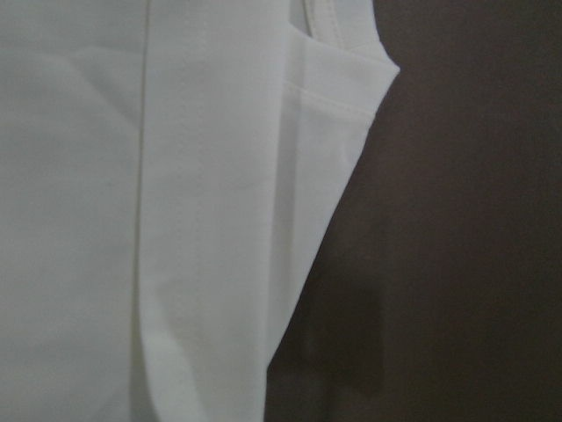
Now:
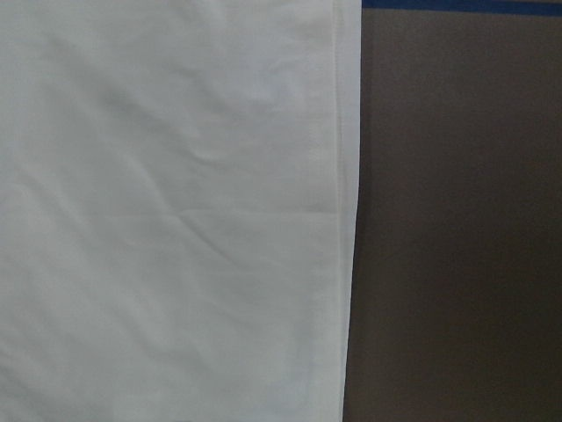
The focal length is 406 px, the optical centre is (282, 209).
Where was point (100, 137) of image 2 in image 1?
out of view
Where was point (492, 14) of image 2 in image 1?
out of view
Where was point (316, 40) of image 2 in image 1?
out of view
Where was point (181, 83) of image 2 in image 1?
out of view
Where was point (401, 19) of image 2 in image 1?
out of view
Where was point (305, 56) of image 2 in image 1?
out of view
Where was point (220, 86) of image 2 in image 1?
out of view
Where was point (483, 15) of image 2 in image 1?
out of view
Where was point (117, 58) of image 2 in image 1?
out of view
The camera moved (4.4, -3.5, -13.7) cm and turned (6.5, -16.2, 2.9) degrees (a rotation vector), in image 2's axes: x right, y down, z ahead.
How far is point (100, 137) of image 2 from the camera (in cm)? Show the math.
Match in image 1: out of view, so can't triangulate
Depth: about 29.6 cm
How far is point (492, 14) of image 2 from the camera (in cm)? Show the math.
Match in image 1: out of view, so can't triangulate
Depth: about 29.7 cm
